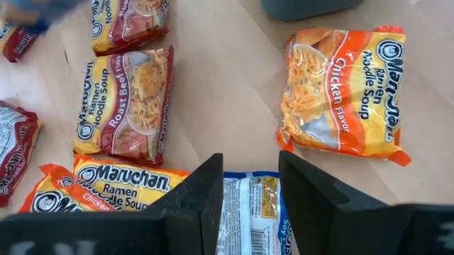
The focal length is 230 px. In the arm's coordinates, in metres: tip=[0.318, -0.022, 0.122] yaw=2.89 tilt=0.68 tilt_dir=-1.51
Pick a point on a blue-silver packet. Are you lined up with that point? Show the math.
Blue-silver packet: at (250, 205)
Going straight down, the gripper lands at: (266, 180)
Offset right in the image ≈ -0.014 m
Offset up in the image ≈ -0.021 m
Image right, in the arm's axes = (cos(yaw), sin(yaw)) = (cos(2.89), sin(2.89)) = (-0.969, 0.249)
Image up, in the arm's axes = (-sin(yaw), cos(yaw)) = (-0.249, -0.969)
Move = offset right × image right + offset up × image up = -0.014 × (-0.969, 0.249) + (-0.021) × (-0.249, -0.969) = (0.019, 0.017) m
New position = tip + move = (0.318, -0.022) + (0.019, 0.017) = (0.337, -0.005) m
Length of the move = √(0.019² + 0.017²) = 0.025 m
Lined up (within 0.02 m)? 0.025 ≥ 0.02, so no
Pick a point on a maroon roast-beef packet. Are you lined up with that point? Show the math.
Maroon roast-beef packet: at (128, 106)
Going straight down, the gripper lands at: (266, 180)
Offset right in the image ≈ -0.142 m
Offset up in the image ≈ 0.078 m
Image right, in the arm's axes = (cos(yaw), sin(yaw)) = (cos(2.89), sin(2.89)) = (-0.969, 0.249)
Image up, in the arm's axes = (-sin(yaw), cos(yaw)) = (-0.249, -0.969)
Move = offset right × image right + offset up × image up = -0.142 × (-0.969, 0.249) + 0.078 × (-0.249, -0.969) = (0.118, -0.111) m
New position = tip + move = (0.318, -0.022) + (0.118, -0.111) = (0.436, -0.133) m
Length of the move = √(0.118² + (-0.111)²) = 0.162 m
Lined up (within 0.02 m)? 0.162 ≥ 0.02, so no
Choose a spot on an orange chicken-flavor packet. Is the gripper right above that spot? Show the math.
Orange chicken-flavor packet: at (343, 92)
Going straight down, the gripper lands at: (266, 180)
Offset right in the image ≈ 0.073 m
Offset up in the image ≈ 0.075 m
Image right, in the arm's axes = (cos(yaw), sin(yaw)) = (cos(2.89), sin(2.89)) = (-0.969, 0.249)
Image up, in the arm's axes = (-sin(yaw), cos(yaw)) = (-0.249, -0.969)
Move = offset right × image right + offset up × image up = 0.073 × (-0.969, 0.249) + 0.075 × (-0.249, -0.969) = (-0.089, -0.054) m
New position = tip + move = (0.318, -0.022) + (-0.089, -0.054) = (0.229, -0.076) m
Length of the move = √((-0.089)² + (-0.054)²) = 0.104 m
Lined up (within 0.02 m)? 0.104 ≥ 0.02, so no
